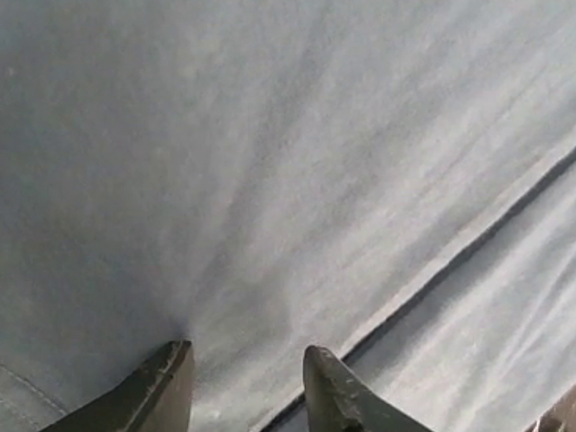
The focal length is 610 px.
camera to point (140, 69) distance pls 11.6 centimeters
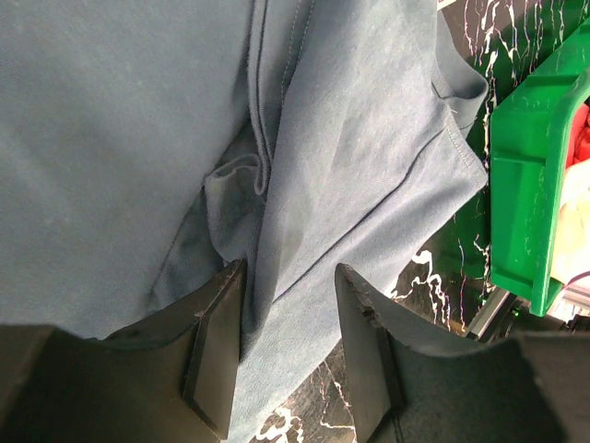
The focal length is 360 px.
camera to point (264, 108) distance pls 14.5 centimeters
